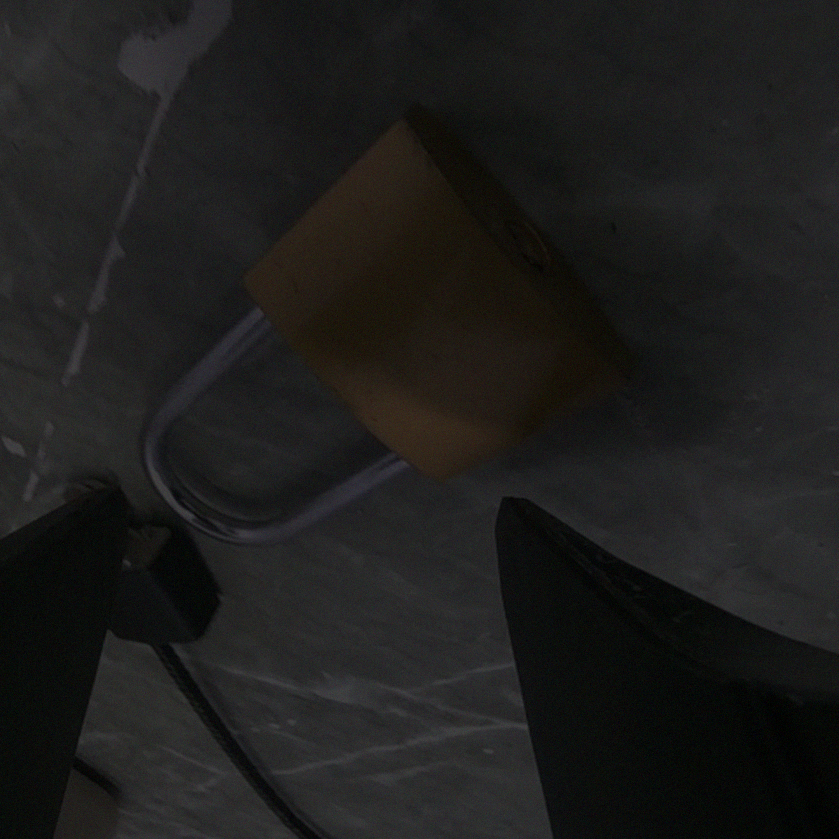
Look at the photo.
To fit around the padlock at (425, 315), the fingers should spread 5.4 cm.
